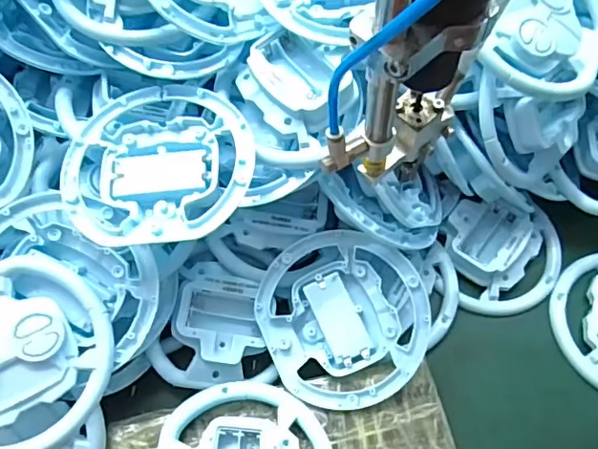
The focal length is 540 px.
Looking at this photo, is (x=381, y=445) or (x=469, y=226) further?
(x=469, y=226)

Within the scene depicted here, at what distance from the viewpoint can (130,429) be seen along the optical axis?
31.6 centimetres

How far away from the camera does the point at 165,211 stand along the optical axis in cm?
29.8

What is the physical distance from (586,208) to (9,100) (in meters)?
0.371

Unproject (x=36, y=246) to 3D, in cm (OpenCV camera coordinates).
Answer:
(-14.9, 1.3, 30.5)

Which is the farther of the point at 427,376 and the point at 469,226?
the point at 469,226

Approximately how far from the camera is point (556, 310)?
0.370 meters

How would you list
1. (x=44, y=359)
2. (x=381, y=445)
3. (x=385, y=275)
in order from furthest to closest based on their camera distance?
(x=385, y=275) > (x=381, y=445) > (x=44, y=359)

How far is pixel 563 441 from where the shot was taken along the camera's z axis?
1.094ft

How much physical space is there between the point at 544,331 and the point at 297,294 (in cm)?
17.2

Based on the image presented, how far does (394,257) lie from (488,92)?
0.370 feet

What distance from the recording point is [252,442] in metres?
0.293

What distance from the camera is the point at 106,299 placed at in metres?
0.303

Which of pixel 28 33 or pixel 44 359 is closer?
pixel 44 359

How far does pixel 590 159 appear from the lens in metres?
0.369

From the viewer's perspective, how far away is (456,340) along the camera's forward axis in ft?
1.180

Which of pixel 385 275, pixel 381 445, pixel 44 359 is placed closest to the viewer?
pixel 44 359

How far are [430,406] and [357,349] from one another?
54 millimetres

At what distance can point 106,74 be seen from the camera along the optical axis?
332 mm

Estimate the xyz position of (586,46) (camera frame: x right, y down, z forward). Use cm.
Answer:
(17.5, -10.8, 32.7)

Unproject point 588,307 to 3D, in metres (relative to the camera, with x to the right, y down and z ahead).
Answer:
(0.198, 0.056, 0.367)

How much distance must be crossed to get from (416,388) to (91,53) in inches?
11.16

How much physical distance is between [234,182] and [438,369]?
0.185 meters
